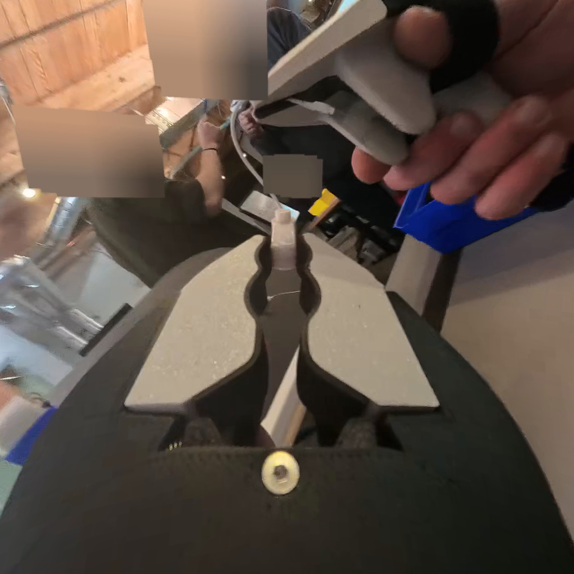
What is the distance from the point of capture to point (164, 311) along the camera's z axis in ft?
0.28

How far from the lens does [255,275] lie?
10.0cm

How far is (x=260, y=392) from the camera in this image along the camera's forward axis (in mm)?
83

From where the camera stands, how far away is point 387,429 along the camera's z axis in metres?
0.06

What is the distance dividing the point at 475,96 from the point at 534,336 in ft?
0.87

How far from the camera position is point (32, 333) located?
3649 millimetres

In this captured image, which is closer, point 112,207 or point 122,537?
point 122,537

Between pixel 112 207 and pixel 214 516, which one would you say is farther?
pixel 112 207

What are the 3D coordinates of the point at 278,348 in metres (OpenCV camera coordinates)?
(-0.009, 0.061, 0.320)

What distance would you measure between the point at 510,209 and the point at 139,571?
0.18 metres

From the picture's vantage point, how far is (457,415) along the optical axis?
0.06 meters

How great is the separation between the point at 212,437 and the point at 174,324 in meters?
0.03

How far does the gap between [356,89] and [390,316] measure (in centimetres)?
9.8

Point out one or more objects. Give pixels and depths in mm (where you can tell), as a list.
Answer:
- blue bin (468, 223): 447 mm
- grey table (546, 351): 287 mm
- cable (240, 153)

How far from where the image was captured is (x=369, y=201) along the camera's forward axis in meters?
1.43

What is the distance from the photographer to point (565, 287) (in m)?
0.30

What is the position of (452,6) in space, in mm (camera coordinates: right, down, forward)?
(64, -110, 110)
